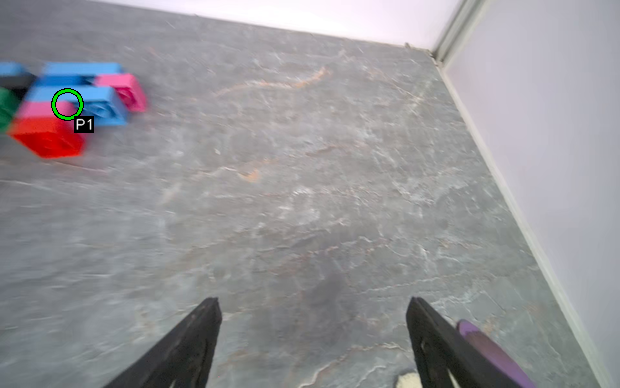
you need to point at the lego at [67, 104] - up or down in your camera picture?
Up

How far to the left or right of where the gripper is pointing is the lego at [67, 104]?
Left 23.6 centimeters

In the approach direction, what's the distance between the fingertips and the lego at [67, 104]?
About 15.4 centimeters

